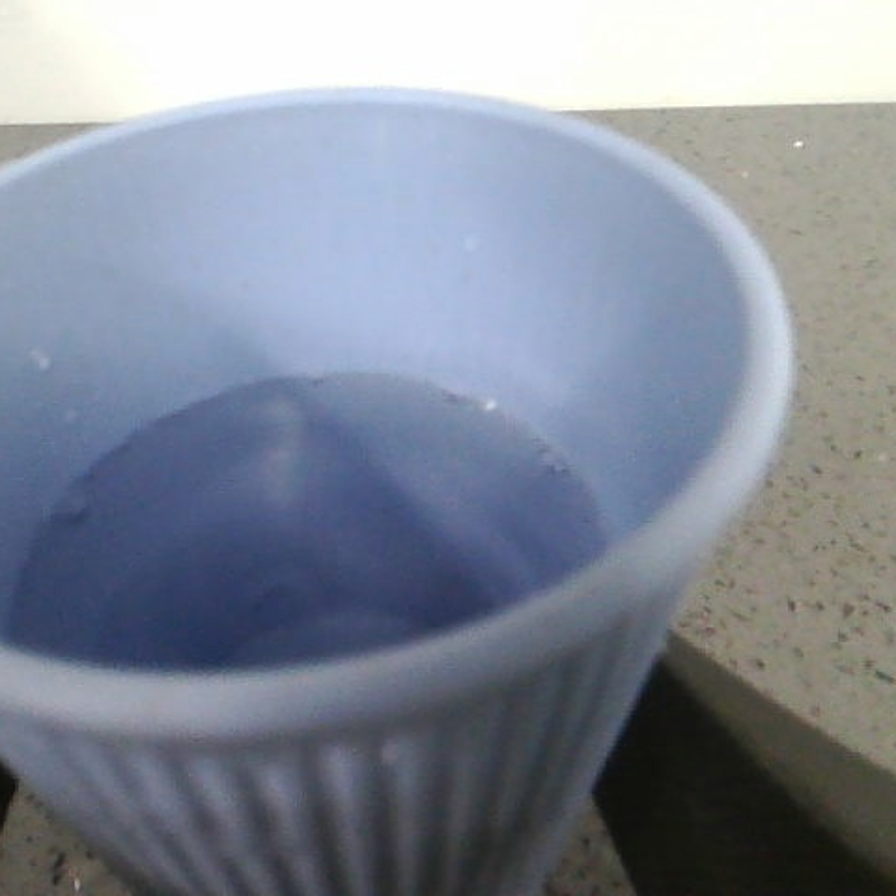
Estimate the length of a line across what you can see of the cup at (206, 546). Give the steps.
True size ≈ 8.5 cm
Edges: (62, 814), (449, 96)
Apparent size = √((449 − 62)² + (814 − 96)²) = 816 px
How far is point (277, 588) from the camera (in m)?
0.134
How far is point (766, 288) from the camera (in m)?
0.083
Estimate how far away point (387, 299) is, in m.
0.121
